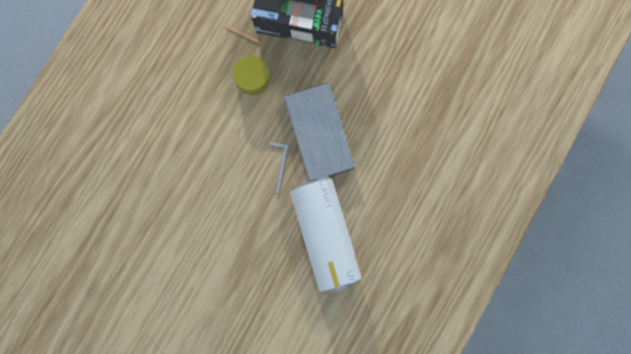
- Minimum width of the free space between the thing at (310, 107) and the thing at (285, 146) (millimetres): 12 mm
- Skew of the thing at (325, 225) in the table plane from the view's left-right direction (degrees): 73 degrees
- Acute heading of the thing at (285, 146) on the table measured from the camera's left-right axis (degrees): 80 degrees
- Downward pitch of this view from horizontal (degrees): 85 degrees
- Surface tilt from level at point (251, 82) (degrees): 0 degrees
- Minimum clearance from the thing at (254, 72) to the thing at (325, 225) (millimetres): 126 mm
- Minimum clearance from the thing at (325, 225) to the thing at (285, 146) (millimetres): 20 mm
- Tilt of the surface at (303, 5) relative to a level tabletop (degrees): 0 degrees
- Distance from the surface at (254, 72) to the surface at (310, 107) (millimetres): 81 mm
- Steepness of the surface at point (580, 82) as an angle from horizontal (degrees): 0 degrees
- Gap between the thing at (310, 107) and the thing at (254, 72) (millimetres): 26 mm
